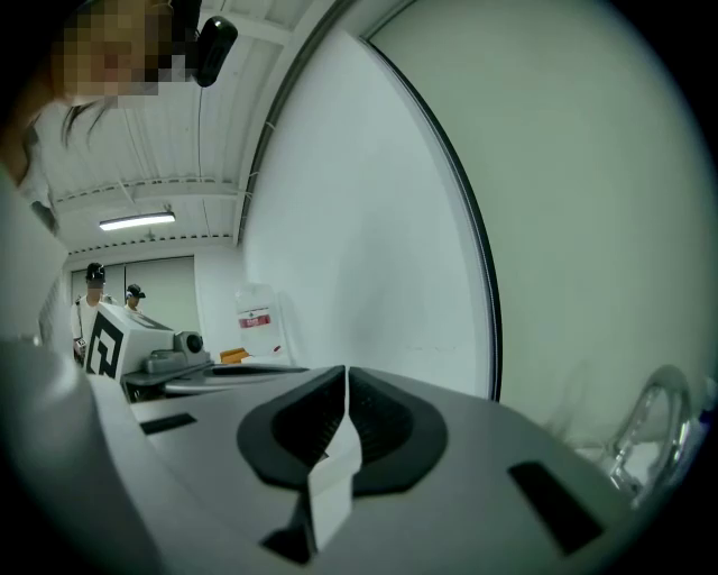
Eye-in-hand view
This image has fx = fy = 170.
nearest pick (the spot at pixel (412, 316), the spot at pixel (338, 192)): spot at pixel (412, 316)
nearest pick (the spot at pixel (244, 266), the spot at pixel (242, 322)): spot at pixel (242, 322)
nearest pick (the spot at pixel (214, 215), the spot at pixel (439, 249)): spot at pixel (439, 249)
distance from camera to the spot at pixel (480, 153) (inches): 12.2
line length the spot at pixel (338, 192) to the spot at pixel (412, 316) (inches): 17.0
